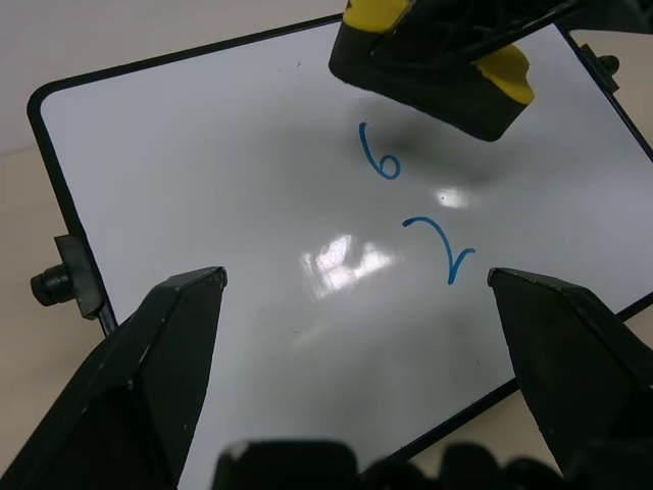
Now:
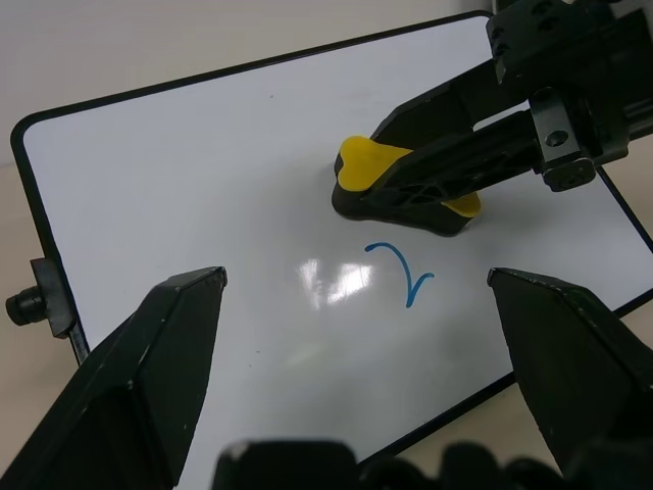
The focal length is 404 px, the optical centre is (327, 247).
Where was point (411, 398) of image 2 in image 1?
[454, 378]
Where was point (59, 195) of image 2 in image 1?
[81, 169]
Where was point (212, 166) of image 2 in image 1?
[240, 139]
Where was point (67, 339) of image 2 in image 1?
[97, 320]
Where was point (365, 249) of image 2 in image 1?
[403, 224]
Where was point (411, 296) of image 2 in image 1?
[453, 272]
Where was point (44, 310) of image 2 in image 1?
[71, 290]
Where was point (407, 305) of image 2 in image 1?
[449, 282]
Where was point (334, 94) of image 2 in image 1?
hidden
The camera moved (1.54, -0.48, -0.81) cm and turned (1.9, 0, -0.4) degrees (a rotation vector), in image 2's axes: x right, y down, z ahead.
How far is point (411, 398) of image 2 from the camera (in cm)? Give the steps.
Same point in image 1: (454, 378)
Lens distortion: small
With the camera's turn undone = (454, 378) rotated by (-1.9, 0, 0.4) degrees = (454, 394)
Shift in x = 454 − 411 = 43 px
Pixels from centre = 454 − 327 = 127 px
Depth = (focal length × move right − pixels from centre × move ahead) ÷ shift = (404 × 1.54 − 127 × (-0.81)) ÷ 43 = (622.16 − (-102.87)) ÷ 43 = 725.03 ÷ 43 = 16.9 cm
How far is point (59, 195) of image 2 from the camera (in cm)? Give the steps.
Same point in image 1: (81, 169)
Lens distortion: small
With the camera's turn undone = (81, 169) rotated by (-1.9, 0, 0.4) degrees = (83, 181)
Shift in x = 83 − 59 = 24 px
Pixels from centre = 83 − 327 = -244 px
Depth = (focal length × move right − pixels from centre × move ahead) ÷ shift = (404 × 1.54 − (-244) × (-0.81)) ÷ 24 = (622.16 − 197.64) ÷ 24 = 424.52 ÷ 24 = 17.7 cm
